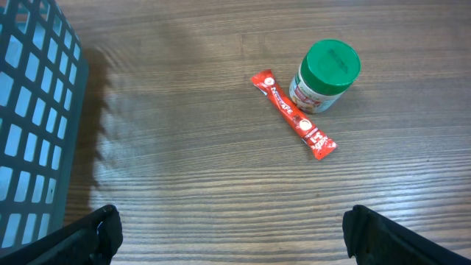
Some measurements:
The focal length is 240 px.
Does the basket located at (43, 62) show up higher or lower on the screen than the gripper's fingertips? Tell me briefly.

In the image, the basket located at (43, 62) appears higher than the gripper's fingertips.

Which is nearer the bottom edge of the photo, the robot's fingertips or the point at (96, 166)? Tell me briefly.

The robot's fingertips are nearer the bottom of the photo than the point at (96, 166).

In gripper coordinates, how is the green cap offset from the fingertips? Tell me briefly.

Estimate: 11.4 cm right, 2.0 cm up and 21.8 cm forward.

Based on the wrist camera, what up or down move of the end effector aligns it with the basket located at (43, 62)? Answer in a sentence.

Shift 3.1 cm up to line up.

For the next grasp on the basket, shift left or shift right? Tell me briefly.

Left.

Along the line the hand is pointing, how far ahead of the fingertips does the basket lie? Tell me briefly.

17.7 cm or so.

